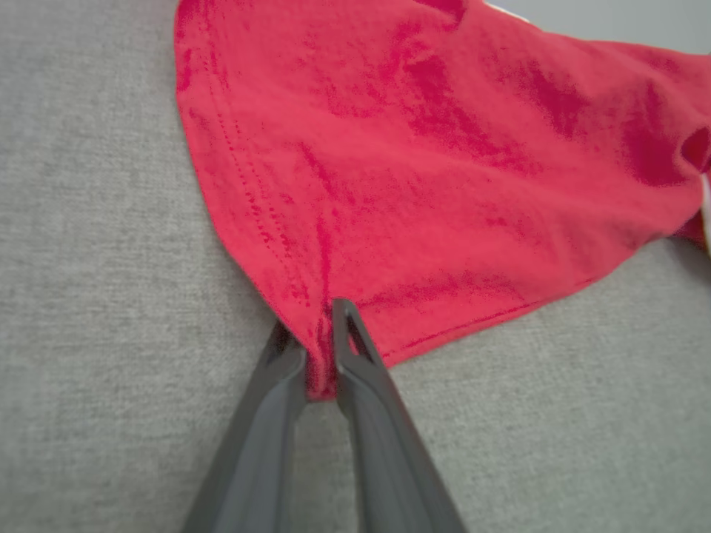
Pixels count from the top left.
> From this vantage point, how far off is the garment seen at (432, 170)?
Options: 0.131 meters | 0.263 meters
0.131 meters
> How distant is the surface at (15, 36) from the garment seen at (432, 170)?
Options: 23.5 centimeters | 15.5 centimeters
15.5 centimeters
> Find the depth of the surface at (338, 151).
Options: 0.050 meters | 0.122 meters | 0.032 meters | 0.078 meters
0.122 meters
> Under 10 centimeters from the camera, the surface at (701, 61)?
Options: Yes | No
No
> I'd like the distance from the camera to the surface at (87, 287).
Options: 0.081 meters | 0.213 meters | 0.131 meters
0.081 meters
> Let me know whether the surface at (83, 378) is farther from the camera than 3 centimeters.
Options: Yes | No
Yes
